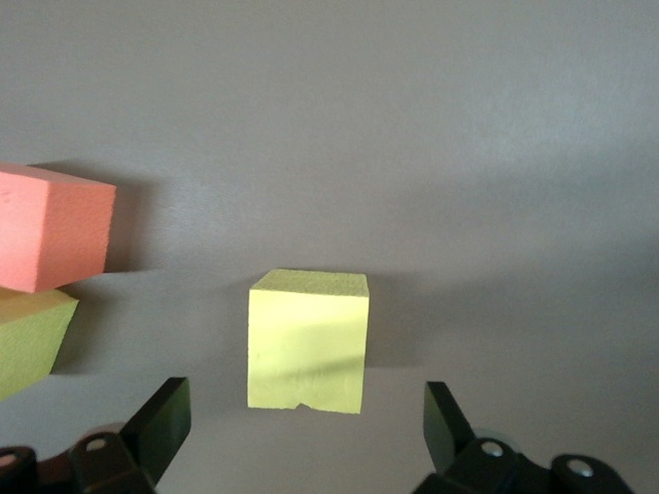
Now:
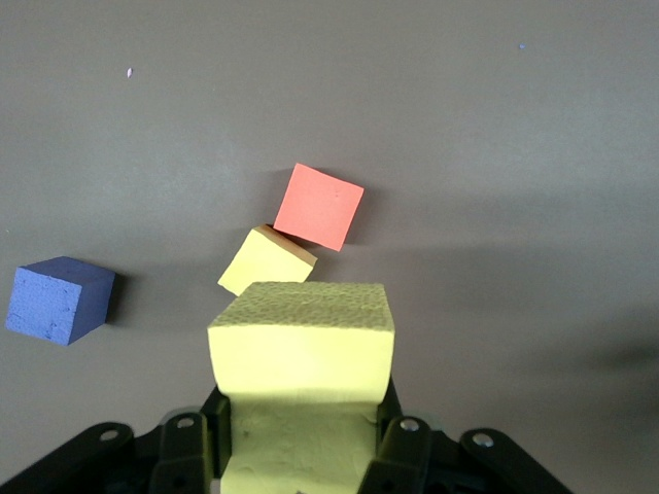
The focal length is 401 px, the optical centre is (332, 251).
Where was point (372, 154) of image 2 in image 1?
[126, 127]
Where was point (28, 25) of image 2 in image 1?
out of view
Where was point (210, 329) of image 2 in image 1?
moved
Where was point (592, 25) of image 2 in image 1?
out of view
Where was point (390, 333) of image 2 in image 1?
moved
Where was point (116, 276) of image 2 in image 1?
out of view
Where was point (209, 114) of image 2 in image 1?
out of view
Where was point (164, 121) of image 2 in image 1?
out of view
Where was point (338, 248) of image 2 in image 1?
[31, 288]
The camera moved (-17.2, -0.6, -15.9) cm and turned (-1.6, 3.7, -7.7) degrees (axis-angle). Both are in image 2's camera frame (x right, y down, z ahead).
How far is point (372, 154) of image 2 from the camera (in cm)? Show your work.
Match in image 1: (126, 127)
Lens distortion: small
Corrected for the turn = (126, 127) rotated by (1.6, -3.7, 7.7) degrees = (110, 80)
Disparity in x = 110 - 372 = -262 px
Pixels from centre = 110 - 332 = -222 px
Depth = (focal length × move right - pixels from centre × move ahead) / disparity = (401 × (-17.2) - (-222) × (-15.9)) / (-262) = (-6897.2 - 3529.8) / (-262) = -10427 / (-262) = 39.8 cm
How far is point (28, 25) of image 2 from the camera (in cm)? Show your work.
Match in image 1: out of view, so can't triangulate
Estimated depth ≈ 37.9 cm
